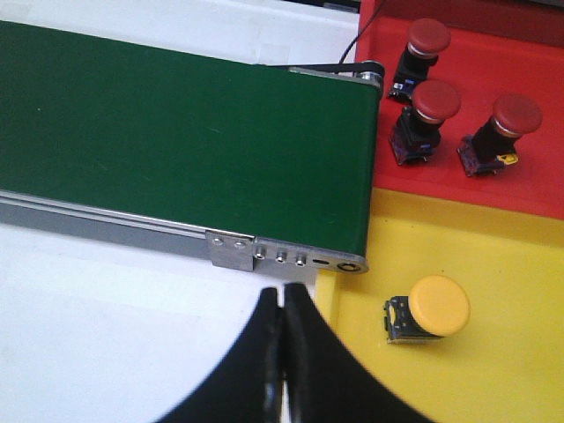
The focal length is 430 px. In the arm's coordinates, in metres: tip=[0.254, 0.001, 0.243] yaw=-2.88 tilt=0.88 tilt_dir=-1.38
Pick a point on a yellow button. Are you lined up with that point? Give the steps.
Yellow button: pixel (439, 304)
Going straight down, the gripper lands at: (267, 403)
Error right in the picture: about 0.105 m
Error up in the picture: about 0.047 m
Picture right, in the arm's axes = (cos(yaw), sin(yaw)) = (cos(-2.88), sin(-2.88)) = (-0.966, -0.259)
Picture up, in the arm's axes = (-sin(yaw), cos(yaw)) = (0.259, -0.966)
Move = error right * picture right + error up * picture up = 0.105 * (-0.966, -0.259) + 0.047 * (0.259, -0.966) = (-0.089, -0.073) m
Goal = tip + move = (0.254, 0.001) + (-0.089, -0.073) = (0.165, -0.072) m
Distance to move = sqrt((-0.089)^2 + (-0.073)^2) = 0.115 m
Lined up (within 0.02 m)? 0.115 >= 0.02, so no
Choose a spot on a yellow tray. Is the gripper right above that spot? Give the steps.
Yellow tray: pixel (496, 372)
Going straight down, the gripper lands at: (267, 403)
Error right in the picture: about 0.172 m
Error up in the picture: about 0.019 m
Picture right, in the arm's axes = (cos(yaw), sin(yaw)) = (cos(-2.88), sin(-2.88)) = (-0.966, -0.259)
Picture up, in the arm's axes = (-sin(yaw), cos(yaw)) = (0.259, -0.966)
Move = error right * picture right + error up * picture up = 0.172 * (-0.966, -0.259) + 0.019 * (0.259, -0.966) = (-0.161, -0.063) m
Goal = tip + move = (0.254, 0.001) + (-0.161, -0.063) = (0.093, -0.062) m
Distance to move = sqrt((-0.161)^2 + (-0.063)^2) = 0.173 m
Lined up (within 0.02 m)? 0.173 >= 0.02, so no
